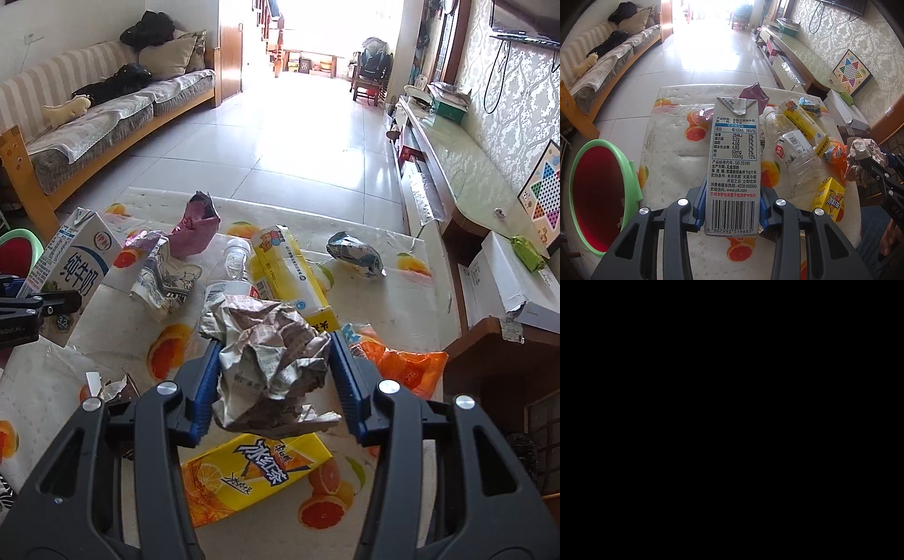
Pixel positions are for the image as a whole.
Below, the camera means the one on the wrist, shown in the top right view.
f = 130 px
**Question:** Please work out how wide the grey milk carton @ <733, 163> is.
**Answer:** The real-world width of the grey milk carton @ <733, 163> is close to 3.7 cm.

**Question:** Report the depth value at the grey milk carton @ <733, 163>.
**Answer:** From the viewpoint of this photo, the grey milk carton @ <733, 163> is 9.1 cm away.

